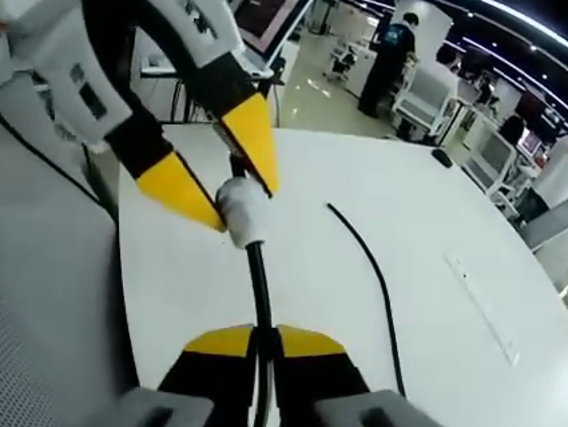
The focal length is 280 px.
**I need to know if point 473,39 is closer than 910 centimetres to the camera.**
yes

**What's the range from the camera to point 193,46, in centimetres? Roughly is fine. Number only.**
10

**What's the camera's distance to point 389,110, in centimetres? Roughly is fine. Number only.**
346

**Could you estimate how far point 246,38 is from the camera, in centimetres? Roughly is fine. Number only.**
57

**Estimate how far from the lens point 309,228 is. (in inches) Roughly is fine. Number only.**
18

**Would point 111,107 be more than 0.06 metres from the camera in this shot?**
yes

